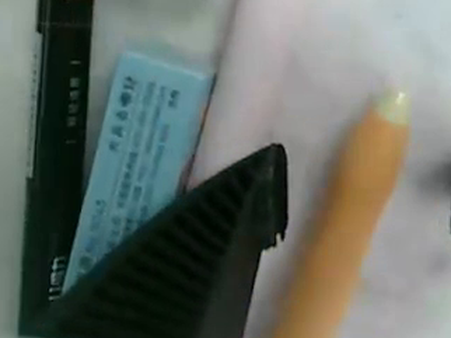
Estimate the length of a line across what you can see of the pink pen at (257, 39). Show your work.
Real size ≈ 1.3 cm
Edges: (229, 32), (289, 48)
Size in pixels = √((289 − 229)² + (48 − 32)²) = 62 px
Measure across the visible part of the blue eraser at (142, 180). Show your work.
Real size ≈ 1.9 cm
Edges: (92, 167), (177, 189)
Size in pixels = √((177 − 92)² + (189 − 167)²) = 88 px
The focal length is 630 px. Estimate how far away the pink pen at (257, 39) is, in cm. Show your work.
Depth = focal length × real size ÷ size in pixels = 630 × 1.3 ÷ 62 = 13.2 cm
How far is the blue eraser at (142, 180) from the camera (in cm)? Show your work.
Depth = focal length × real size ÷ size in pixels = 630 × 1.9 ÷ 88 = 13.6 cm
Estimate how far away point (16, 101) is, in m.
0.145
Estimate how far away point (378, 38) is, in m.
0.137
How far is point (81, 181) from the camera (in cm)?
14.3
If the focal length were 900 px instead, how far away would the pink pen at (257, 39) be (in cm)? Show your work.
Depth = focal length × real size ÷ size in pixels = 900 × 1.3 ÷ 62 = 18.9 cm
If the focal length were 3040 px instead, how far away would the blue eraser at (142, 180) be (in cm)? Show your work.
Depth = focal length × real size ÷ size in pixels = 3040 × 1.9 ÷ 88 = 65.6 cm
